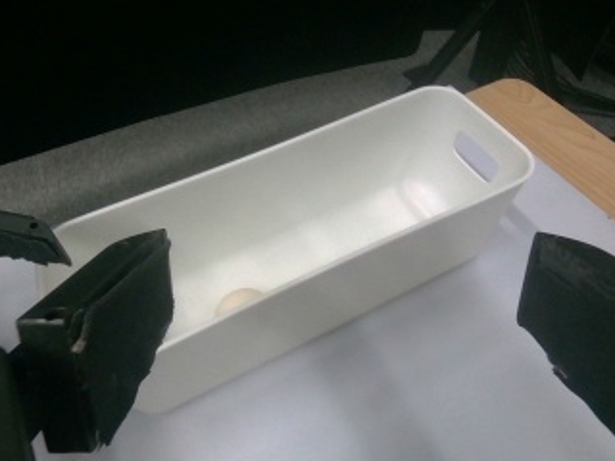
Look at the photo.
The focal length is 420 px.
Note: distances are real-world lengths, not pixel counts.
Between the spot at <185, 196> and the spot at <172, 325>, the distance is 10.2cm.
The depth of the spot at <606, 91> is 138.2cm.
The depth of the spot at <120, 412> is 7.0cm.
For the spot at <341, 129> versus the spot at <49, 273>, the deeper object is the spot at <341, 129>.
